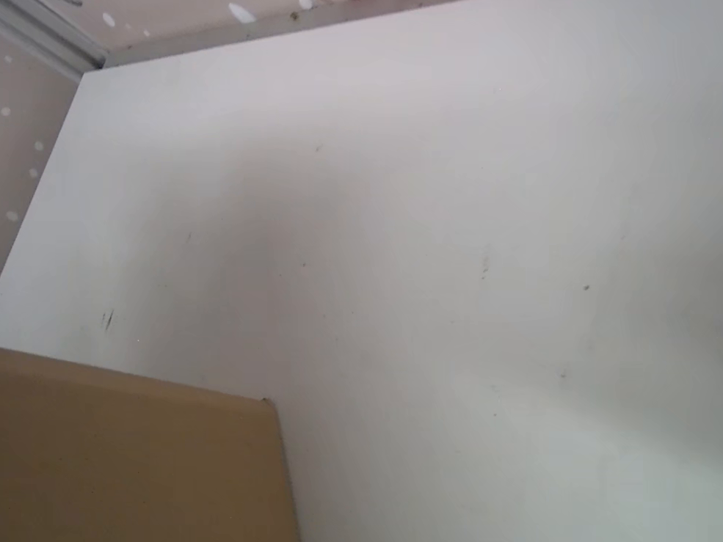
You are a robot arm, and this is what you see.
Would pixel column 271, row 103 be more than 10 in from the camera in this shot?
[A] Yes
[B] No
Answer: A
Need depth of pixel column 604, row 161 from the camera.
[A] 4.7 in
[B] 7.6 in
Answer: B
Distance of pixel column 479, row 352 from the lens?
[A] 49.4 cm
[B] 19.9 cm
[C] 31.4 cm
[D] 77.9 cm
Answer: B
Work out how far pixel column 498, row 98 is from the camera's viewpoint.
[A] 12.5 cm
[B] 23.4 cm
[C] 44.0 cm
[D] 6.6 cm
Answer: B
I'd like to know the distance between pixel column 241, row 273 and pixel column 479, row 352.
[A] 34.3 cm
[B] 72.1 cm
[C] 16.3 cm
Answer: C
